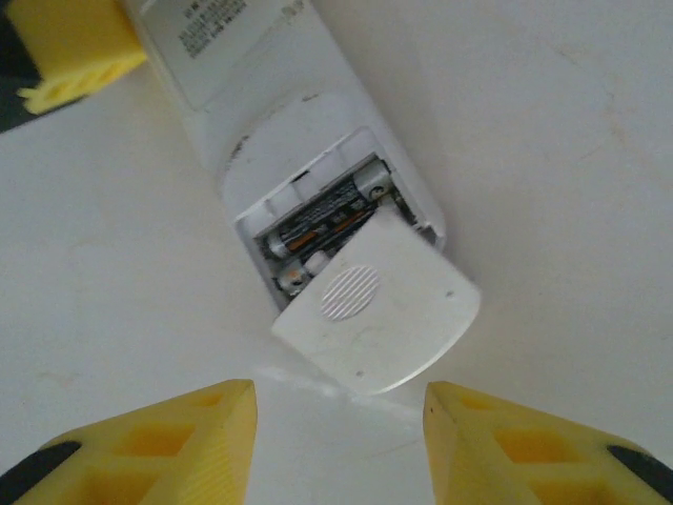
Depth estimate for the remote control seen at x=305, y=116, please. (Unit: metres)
0.113m

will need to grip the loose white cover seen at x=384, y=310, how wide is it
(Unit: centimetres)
4.4cm

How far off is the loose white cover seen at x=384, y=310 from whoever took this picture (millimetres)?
106mm

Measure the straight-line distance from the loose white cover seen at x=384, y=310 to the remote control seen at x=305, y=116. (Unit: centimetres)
5.6cm

